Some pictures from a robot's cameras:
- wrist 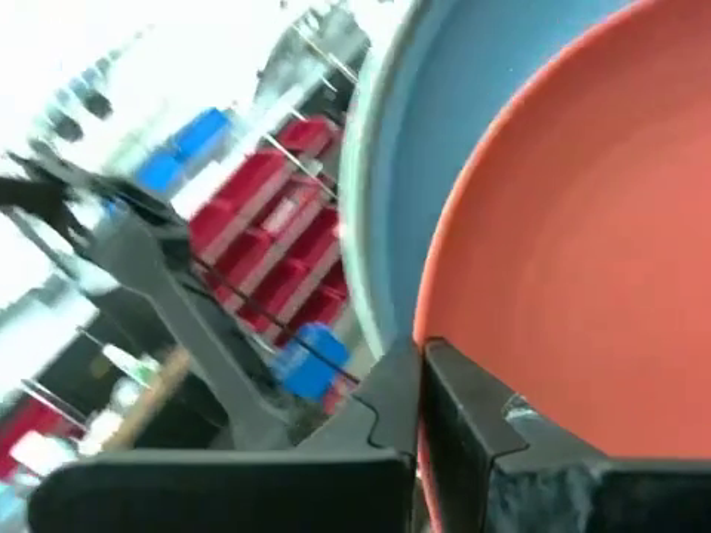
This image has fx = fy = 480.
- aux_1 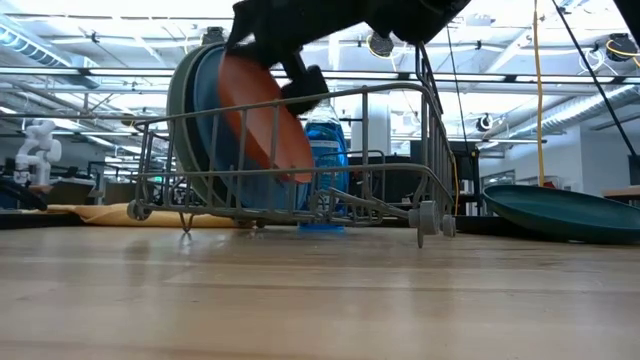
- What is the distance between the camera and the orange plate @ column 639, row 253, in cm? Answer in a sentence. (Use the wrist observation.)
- The camera is separated from the orange plate @ column 639, row 253 by 12.4 centimeters.
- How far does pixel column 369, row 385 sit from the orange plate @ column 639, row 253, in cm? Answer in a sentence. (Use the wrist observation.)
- The Euclidean distance from the orange plate @ column 639, row 253 to pixel column 369, row 385 measures 9.0 centimeters.
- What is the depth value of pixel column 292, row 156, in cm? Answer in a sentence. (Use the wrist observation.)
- Relative to the camera, pixel column 292, row 156 sits at a depth of 338.3 centimeters.
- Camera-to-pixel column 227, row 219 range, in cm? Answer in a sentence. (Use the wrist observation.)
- Along the camera's viewing axis, pixel column 227, row 219 is 304.9 centimeters out.
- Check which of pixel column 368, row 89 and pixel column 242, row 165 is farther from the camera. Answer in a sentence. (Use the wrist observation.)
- For pixel column 368, row 89 versus pixel column 242, row 165, the deeper object is pixel column 242, row 165.
